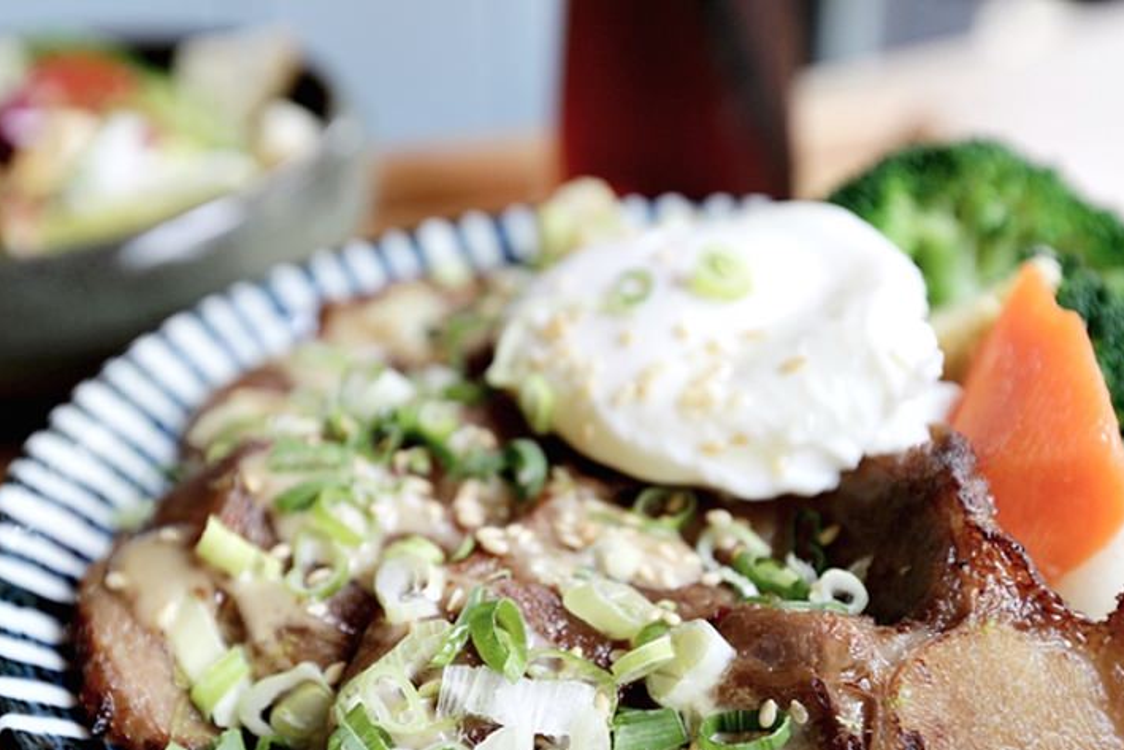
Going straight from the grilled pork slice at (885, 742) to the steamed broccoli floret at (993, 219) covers 142 millimeters.
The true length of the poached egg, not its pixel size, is 66 millimeters.
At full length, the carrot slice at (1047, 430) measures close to 43 millimeters.
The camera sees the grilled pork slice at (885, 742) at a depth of 284 millimeters.
